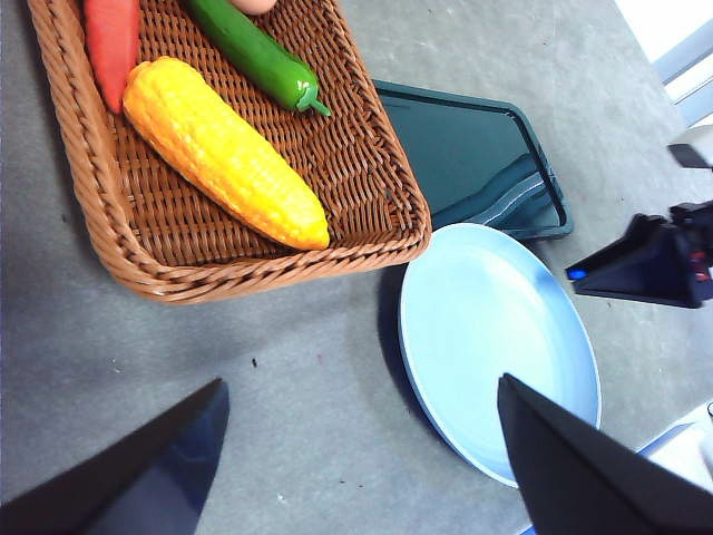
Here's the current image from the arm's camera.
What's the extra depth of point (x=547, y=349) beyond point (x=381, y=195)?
4.1 in
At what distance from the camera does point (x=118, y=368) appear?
10.0 in
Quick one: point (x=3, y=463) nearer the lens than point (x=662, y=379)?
yes
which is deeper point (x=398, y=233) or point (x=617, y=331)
point (x=617, y=331)
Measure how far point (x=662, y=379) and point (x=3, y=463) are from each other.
21.8 in
